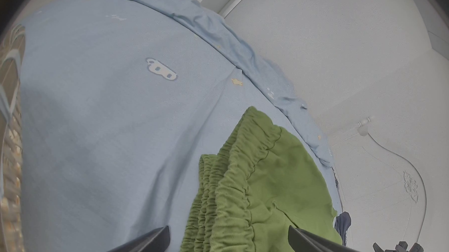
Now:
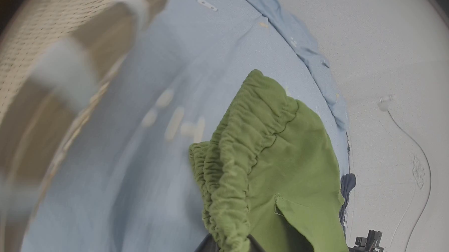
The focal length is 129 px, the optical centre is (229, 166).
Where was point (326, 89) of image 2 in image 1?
[307, 135]
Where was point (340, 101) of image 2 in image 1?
[322, 141]
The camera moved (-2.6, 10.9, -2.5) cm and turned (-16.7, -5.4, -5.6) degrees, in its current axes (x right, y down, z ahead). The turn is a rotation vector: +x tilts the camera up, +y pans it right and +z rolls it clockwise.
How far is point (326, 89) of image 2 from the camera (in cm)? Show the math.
Same point in image 1: (307, 135)
Lens distortion: too large to triangulate
Depth ≈ 45.6 cm
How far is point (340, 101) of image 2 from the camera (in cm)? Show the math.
Same point in image 1: (322, 141)
Lens distortion: too large to triangulate
Depth ≈ 52.1 cm
